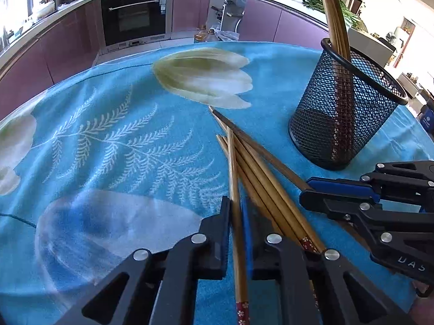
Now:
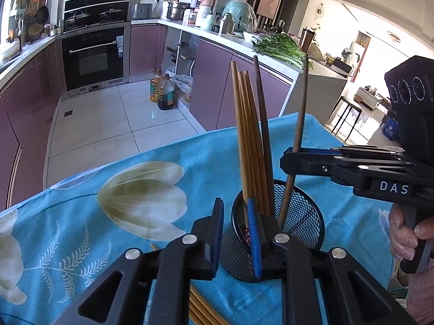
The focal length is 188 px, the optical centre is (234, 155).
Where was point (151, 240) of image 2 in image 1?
[210, 105]
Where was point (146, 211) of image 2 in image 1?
[206, 83]
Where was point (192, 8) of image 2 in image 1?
out of view
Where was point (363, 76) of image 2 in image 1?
[406, 63]
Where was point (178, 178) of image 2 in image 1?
[243, 64]
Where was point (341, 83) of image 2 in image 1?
[387, 54]
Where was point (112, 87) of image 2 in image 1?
[154, 43]
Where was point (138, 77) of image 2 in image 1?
[181, 33]
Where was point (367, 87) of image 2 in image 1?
[409, 74]
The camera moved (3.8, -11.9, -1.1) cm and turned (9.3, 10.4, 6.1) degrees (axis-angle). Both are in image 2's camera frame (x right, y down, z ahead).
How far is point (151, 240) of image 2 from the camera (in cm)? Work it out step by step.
Same point in image 1: (210, 105)
Lens distortion: too large to triangulate
Estimated depth ≈ 19.4 cm
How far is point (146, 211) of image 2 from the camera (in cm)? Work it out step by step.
Same point in image 1: (206, 83)
Lens distortion: too large to triangulate
Estimated depth ≈ 21.9 cm
